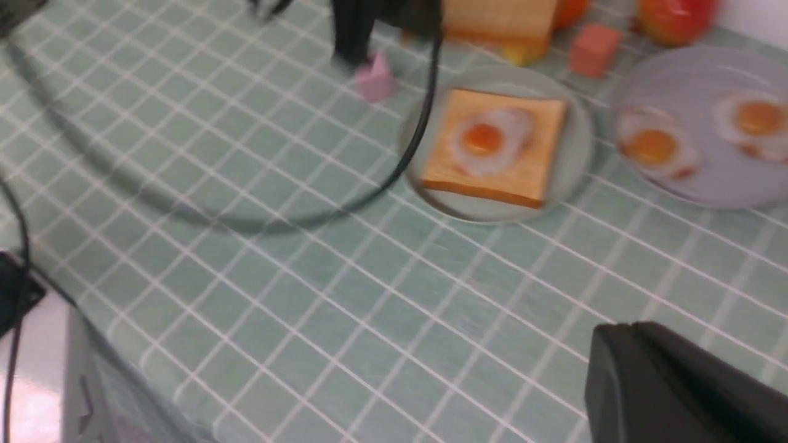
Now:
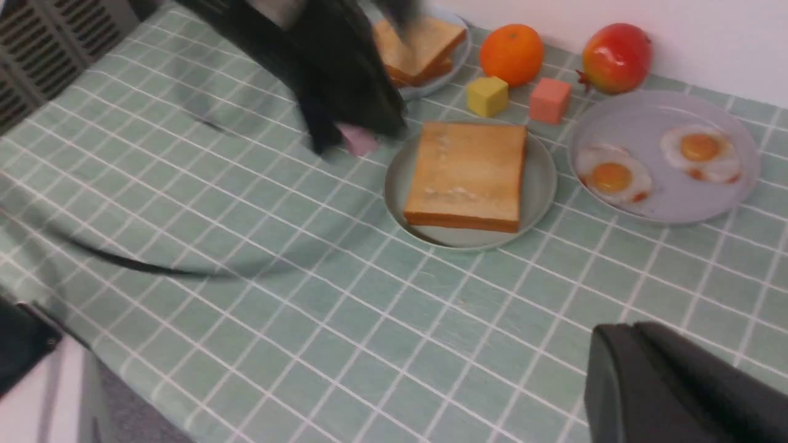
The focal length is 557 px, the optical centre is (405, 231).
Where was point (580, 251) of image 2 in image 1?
[610, 232]
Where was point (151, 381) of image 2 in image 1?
[140, 346]
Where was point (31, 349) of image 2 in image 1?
[10, 304]
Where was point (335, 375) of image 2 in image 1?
[335, 353]
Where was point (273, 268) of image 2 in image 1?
[271, 228]
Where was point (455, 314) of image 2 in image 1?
[467, 294]
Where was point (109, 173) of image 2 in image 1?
[97, 106]
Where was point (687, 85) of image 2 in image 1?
[754, 41]
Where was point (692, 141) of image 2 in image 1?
[751, 111]
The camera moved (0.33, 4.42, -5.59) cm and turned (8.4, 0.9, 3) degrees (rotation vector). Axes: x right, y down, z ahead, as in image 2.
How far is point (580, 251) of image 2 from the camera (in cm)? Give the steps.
Match in image 1: (610, 232)
Lens distortion: small
With the camera's turn undone = (610, 232) rotated by (-8.4, -0.9, -3) degrees = (604, 303)
Parallax in y = 303 - 251 = 52 px
Pixels from centre = 303 - 231 = 72 px
Depth = (focal length · move down - pixels from centre · move ahead) / parallax = (557 · 4.42 - 72 · (-5.59)) / 52 = (2461.94 - (-402.48)) / 52 = 2864.42 / 52 = 55.1 cm
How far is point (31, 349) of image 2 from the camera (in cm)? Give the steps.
Match in image 1: (10, 304)
Lens distortion: small
With the camera's turn undone = (10, 304) rotated by (-8.4, -0.9, -3) degrees = (-10, 413)
Parallax in y = 413 - 349 = 64 px
Pixels from centre = 413 - 231 = 182 px
Depth = (focal length · move down - pixels from centre · move ahead) / parallax = (557 · 4.42 - 182 · (-5.59)) / 64 = (2461.94 - (-1017.38)) / 64 = 3479.32 / 64 = 54.4 cm
